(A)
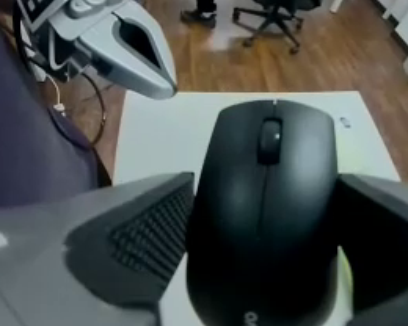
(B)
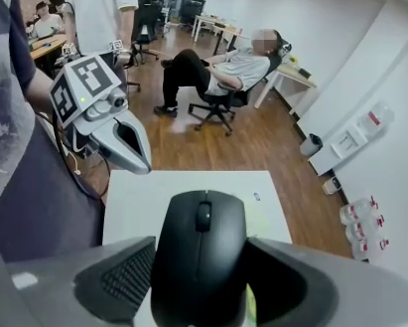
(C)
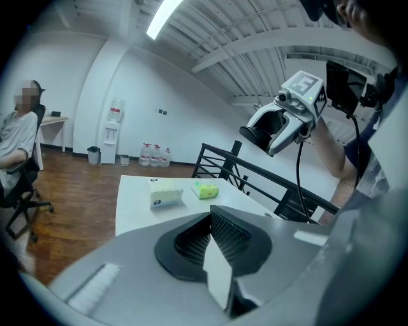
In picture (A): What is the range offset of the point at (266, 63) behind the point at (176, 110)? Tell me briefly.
Close to 1.1 m.
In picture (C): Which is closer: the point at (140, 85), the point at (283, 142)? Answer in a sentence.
The nearer one is the point at (283, 142).
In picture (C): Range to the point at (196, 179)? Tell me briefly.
Somewhere near 0.7 m.
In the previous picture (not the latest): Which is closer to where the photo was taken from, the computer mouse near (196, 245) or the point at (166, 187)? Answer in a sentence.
The closer one is the computer mouse near (196, 245).
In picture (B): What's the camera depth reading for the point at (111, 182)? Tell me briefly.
0.4 m from the camera.
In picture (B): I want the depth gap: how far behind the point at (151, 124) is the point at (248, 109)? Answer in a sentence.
Depth difference is 0.7 m.
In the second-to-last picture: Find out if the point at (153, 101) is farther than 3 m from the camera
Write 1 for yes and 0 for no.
0
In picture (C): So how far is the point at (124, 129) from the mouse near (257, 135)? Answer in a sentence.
That's roughly 2.7 m.
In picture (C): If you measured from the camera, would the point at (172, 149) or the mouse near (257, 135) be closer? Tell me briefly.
The mouse near (257, 135), I think.
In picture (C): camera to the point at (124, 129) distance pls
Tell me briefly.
Depth: 1.8 m.
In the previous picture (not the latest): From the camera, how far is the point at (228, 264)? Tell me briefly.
Approximately 0.1 m.
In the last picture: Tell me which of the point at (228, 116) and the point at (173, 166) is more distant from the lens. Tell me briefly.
The point at (228, 116), by depth.
